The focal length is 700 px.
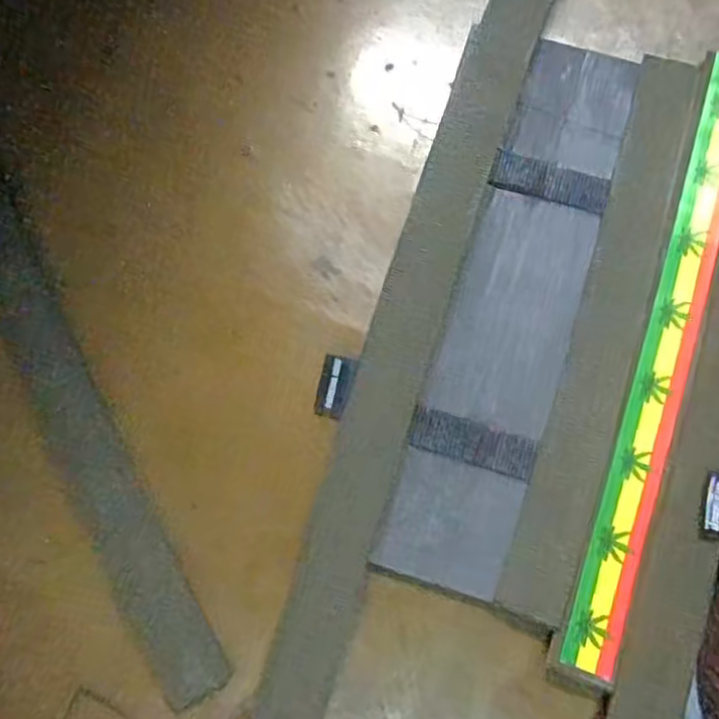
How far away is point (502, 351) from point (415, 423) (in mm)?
49

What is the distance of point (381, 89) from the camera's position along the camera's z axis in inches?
12.48

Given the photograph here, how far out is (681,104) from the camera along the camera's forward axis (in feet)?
0.992

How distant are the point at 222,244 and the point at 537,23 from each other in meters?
0.179

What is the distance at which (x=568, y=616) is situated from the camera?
0.894 feet

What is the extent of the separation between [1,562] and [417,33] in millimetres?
295

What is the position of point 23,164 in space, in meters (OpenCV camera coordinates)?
(-0.140, -0.083, 0.298)

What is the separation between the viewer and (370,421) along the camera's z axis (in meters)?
0.296

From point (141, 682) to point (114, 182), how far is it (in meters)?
0.209

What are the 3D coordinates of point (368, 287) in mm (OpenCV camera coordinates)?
(4, -32, 305)

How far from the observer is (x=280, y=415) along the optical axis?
0.305 metres

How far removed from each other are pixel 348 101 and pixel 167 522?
0.203 metres

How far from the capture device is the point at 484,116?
0.308 meters

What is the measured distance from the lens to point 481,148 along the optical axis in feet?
1.000

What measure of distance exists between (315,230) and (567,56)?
141 millimetres

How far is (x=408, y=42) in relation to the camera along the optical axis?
318 mm

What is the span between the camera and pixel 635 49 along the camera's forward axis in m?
0.304

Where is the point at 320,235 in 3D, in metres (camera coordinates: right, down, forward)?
(-0.017, -0.057, 0.312)
